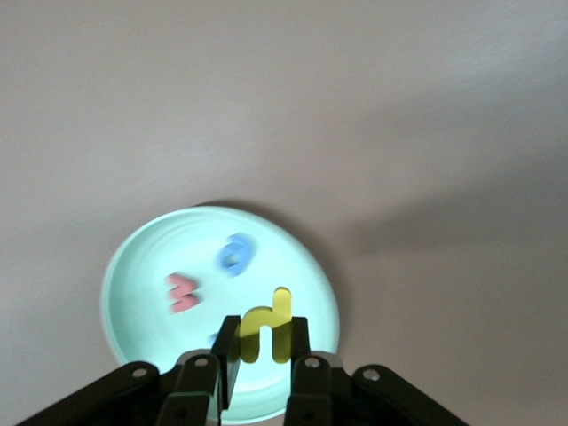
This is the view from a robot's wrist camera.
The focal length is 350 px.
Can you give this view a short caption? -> A robot gripper holds a yellow character-shaped piece over a pale turquoise plate.
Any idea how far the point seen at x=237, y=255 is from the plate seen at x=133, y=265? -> Around 9.4 cm.
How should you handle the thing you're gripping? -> Keep a gentle but steady grip so it doesn't slip or bend.
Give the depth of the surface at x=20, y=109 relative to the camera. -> Around 29.4 cm.
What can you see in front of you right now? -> My black gripper is holding a yellow letter- or number-shaped piece above a pale turquoise plate with red and blue pieces on it, all on a plain greyish surface.
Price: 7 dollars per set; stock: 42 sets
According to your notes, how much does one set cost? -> 7 dollars
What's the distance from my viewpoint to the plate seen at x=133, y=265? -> Around 29.9 cm.
